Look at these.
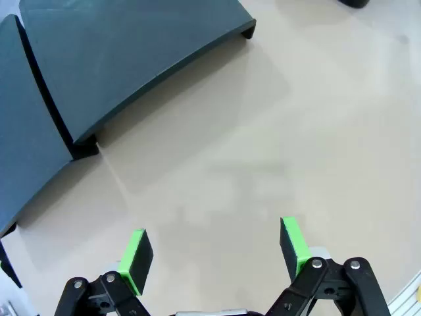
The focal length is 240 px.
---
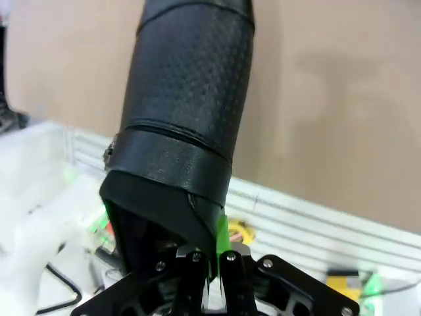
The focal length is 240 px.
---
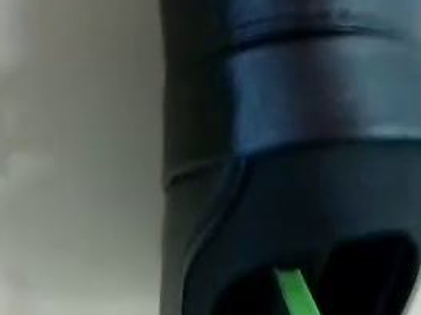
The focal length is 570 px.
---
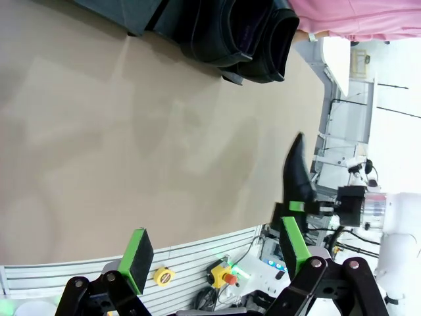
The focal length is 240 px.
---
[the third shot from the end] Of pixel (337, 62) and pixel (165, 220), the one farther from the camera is pixel (337, 62).
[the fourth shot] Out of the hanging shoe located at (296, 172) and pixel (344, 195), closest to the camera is pixel (344, 195).
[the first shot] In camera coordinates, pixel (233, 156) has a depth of 10 inches.
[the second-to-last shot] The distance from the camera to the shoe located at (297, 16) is 4 inches.
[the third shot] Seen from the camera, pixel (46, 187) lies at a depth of 8 inches.
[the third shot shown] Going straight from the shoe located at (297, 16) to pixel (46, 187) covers 5 inches.
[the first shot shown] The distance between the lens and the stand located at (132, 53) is 8 inches.
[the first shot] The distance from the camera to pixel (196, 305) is 9 inches.
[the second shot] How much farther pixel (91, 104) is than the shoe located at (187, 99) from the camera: 8 inches.
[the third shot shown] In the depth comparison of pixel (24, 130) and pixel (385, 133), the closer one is pixel (385, 133).
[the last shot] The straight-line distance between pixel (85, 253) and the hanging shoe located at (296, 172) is 19 inches.
